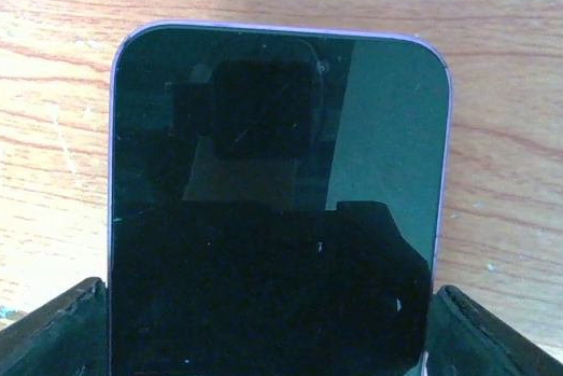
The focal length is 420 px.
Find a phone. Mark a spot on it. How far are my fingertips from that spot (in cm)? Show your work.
Where the fingertips would meet: at (270, 298), depth: about 9.6 cm
Phone: at (278, 152), depth: about 8.7 cm
Forward = object depth - fingertip depth = 8.7 - 9.6 = -0.9 cm
Right of the fingertips: about 0.1 cm
Down from the fingertips: about -3.3 cm
Total distance = sqrt(forward^2 + right^2 + down^2) = sqrt((-0.9)^2 + 0.1^2 + (-3.3)^2) = 3.4 cm
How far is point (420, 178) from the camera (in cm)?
8.9
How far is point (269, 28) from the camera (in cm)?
8.6
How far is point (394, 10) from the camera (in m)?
0.11
